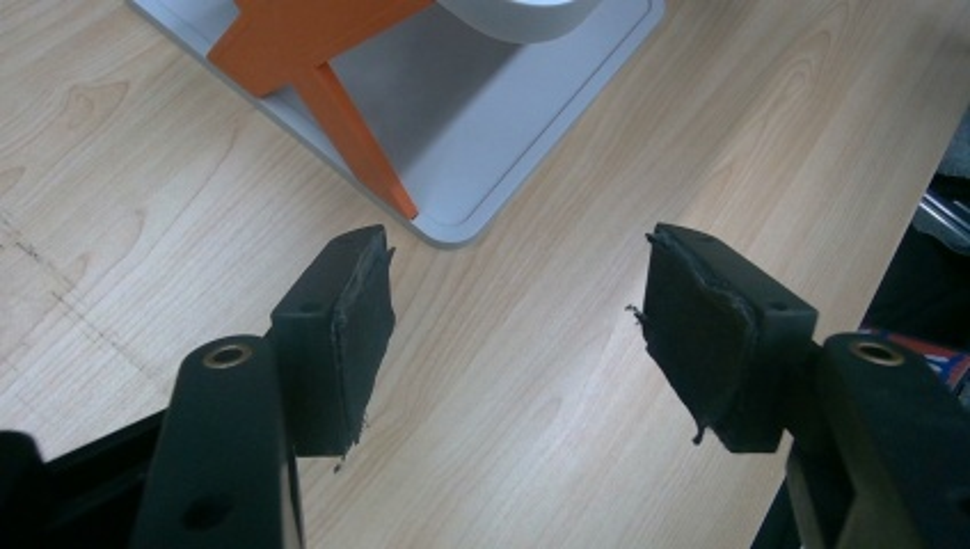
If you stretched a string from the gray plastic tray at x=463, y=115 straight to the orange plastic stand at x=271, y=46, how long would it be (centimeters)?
About 11.5 cm.

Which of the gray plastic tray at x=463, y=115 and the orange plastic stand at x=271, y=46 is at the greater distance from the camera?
The gray plastic tray.

